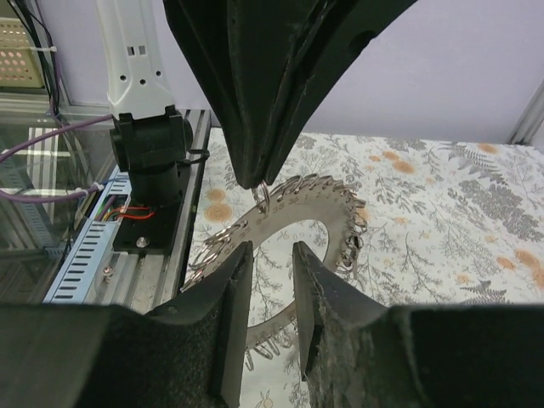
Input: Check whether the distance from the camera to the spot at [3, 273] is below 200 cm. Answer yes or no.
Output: Yes
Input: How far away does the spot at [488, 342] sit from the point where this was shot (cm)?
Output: Looking through the camera, the spot at [488, 342] is about 3.2 cm away.
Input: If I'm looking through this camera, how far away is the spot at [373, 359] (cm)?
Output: The spot at [373, 359] is at a depth of 3.8 cm.
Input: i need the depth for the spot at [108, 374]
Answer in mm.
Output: In this image, the depth of the spot at [108, 374] is roughly 30 mm.
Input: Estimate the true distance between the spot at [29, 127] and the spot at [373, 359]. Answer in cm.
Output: The distance from the spot at [29, 127] to the spot at [373, 359] is 77.9 cm.
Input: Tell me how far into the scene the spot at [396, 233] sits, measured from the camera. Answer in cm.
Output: The spot at [396, 233] lies at roughly 47.2 cm from the camera.
